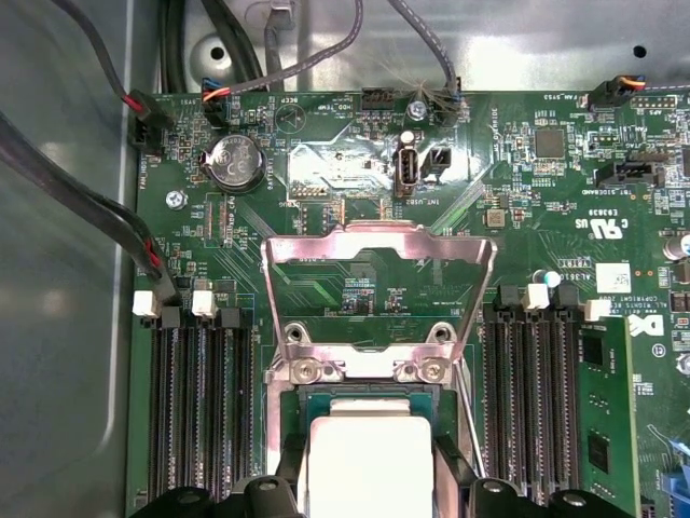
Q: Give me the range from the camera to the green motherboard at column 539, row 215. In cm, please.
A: ~16.5 centimetres
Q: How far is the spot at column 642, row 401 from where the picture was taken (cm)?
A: ~15.9 centimetres
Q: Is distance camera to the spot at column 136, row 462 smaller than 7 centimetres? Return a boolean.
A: false
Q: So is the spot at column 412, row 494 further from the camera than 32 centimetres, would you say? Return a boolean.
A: false
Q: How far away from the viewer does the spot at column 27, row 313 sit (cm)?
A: ~11.7 centimetres
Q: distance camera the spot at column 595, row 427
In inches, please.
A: ~5.7 inches
